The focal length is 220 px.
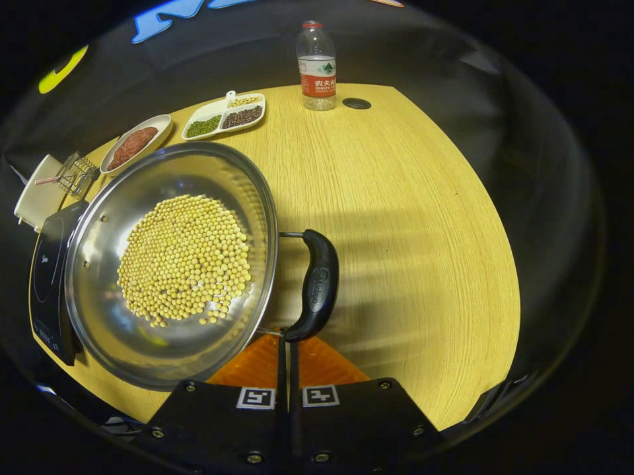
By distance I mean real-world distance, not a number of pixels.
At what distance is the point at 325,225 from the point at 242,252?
8.7 centimetres

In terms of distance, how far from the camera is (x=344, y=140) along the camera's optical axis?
27.5cm

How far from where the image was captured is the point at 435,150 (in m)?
0.271

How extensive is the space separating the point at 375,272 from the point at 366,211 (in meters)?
0.074

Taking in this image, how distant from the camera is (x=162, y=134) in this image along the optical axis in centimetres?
28.5

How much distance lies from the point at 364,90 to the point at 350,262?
447mm

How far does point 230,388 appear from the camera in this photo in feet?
0.201

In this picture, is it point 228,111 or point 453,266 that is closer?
point 453,266

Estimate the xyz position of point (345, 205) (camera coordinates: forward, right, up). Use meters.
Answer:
(0.225, 0.032, 0.039)

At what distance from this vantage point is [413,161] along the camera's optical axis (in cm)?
25.7

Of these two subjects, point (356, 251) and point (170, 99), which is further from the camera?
point (170, 99)

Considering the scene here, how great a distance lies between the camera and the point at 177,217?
208mm

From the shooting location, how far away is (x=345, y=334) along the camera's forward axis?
16.7 centimetres

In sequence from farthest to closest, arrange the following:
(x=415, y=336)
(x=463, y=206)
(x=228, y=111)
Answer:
(x=228, y=111) → (x=463, y=206) → (x=415, y=336)

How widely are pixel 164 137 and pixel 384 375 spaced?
0.537 m

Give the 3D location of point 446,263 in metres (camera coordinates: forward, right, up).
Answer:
(0.195, 0.139, -0.030)

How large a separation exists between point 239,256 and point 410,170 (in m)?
0.240

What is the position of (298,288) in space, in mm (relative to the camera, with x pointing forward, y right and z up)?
(187, -16, -53)

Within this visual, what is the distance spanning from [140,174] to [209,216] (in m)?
0.125

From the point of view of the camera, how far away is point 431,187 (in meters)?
0.238

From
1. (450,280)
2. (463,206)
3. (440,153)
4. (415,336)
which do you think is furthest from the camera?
(440,153)

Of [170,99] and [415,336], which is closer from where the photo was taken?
[415,336]

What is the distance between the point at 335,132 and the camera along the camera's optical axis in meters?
0.285
